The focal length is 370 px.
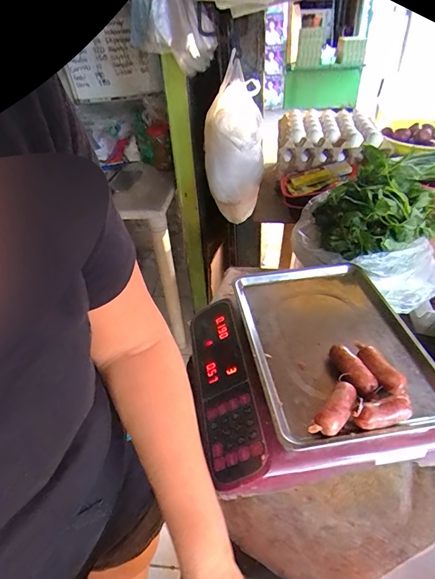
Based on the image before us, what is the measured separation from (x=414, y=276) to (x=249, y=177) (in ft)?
1.74

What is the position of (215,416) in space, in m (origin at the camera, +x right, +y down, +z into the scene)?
(-0.003, 0.181, 0.521)

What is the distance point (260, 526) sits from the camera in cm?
45.7

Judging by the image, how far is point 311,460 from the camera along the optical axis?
439 millimetres

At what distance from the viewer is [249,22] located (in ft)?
3.40

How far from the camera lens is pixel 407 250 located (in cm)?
65.2

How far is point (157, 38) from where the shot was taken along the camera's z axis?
0.98 meters

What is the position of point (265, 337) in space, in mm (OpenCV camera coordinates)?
(73, 73, 553)

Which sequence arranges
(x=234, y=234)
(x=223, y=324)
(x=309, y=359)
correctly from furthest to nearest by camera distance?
(x=234, y=234) → (x=223, y=324) → (x=309, y=359)

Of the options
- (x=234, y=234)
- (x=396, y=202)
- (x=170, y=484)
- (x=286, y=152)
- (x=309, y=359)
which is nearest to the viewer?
(x=170, y=484)

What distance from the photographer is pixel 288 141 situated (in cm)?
96.8

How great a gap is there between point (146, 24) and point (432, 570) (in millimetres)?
1292

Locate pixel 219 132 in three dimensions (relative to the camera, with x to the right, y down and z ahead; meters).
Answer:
(0.006, -0.430, 1.001)

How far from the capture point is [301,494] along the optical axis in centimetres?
48.2

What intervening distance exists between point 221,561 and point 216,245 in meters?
1.20

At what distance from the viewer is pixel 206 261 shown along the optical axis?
149.4 cm

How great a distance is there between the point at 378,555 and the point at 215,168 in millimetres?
947

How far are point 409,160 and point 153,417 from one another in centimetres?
93.8

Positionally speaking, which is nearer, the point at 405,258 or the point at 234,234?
the point at 405,258

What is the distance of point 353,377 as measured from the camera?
18.25 inches

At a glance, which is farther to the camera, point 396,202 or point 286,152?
point 286,152

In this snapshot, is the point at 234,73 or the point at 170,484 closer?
the point at 170,484

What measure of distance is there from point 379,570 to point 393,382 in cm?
21.4
